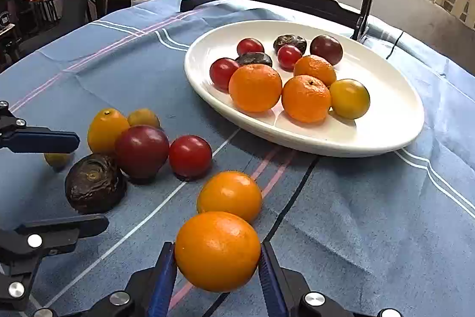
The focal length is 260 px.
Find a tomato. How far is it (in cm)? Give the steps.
Position in the image: (189, 151)
Endpoints: (190, 135), (190, 178)
Size in the image = 178 − 135 = 43 px
True size ≈ 3.0 cm
Distance from the camera = focal length × true size ÷ size in the image = 260 × 3.0 ÷ 43 = 18.1 cm
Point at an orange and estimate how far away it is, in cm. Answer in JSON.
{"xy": [217, 247], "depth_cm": 10.4}
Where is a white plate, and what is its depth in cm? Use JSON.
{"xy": [392, 120], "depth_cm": 21.6}
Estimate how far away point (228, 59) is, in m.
0.231
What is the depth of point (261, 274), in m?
0.109
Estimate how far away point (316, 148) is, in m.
0.167
